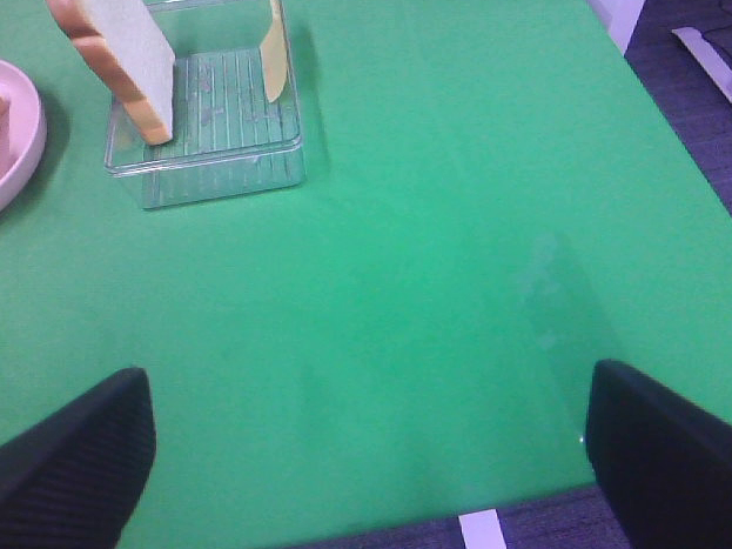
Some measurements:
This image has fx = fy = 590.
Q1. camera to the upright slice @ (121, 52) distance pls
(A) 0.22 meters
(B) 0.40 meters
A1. B

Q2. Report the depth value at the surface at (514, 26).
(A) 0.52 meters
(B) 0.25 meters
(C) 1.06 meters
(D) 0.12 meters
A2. A

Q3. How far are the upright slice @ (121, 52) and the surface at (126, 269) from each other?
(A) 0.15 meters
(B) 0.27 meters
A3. A

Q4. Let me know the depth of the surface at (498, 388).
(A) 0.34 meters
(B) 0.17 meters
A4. A

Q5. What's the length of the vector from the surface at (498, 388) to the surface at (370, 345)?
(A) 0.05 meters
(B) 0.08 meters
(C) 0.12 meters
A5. B

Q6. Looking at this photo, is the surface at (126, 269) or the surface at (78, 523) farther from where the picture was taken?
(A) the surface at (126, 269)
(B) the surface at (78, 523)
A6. A

